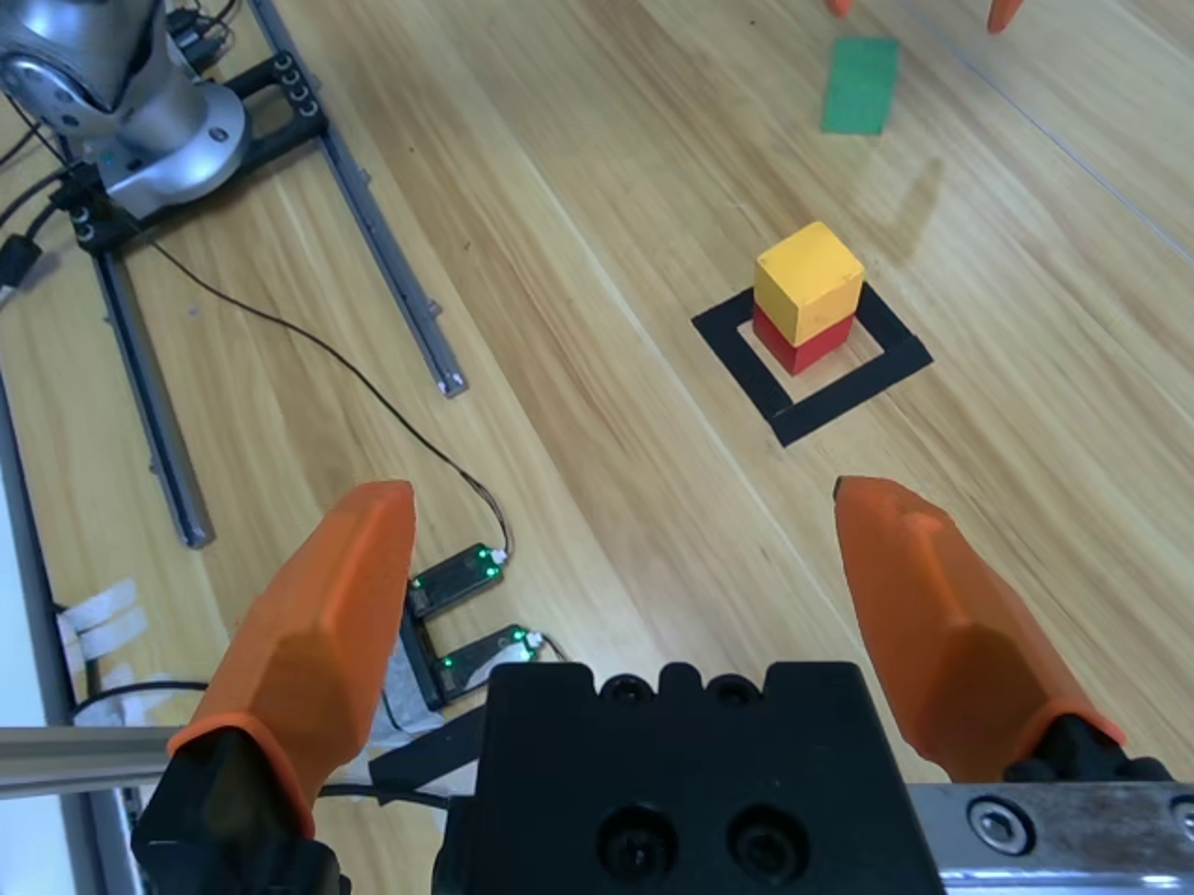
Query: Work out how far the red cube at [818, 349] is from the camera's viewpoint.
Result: around 41.8 cm
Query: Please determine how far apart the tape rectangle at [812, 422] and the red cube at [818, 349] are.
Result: around 4.2 cm
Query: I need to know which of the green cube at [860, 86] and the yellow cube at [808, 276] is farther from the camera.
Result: the green cube
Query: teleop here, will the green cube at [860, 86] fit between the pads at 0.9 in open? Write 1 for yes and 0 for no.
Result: 0
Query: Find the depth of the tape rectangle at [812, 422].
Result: around 42.3 cm
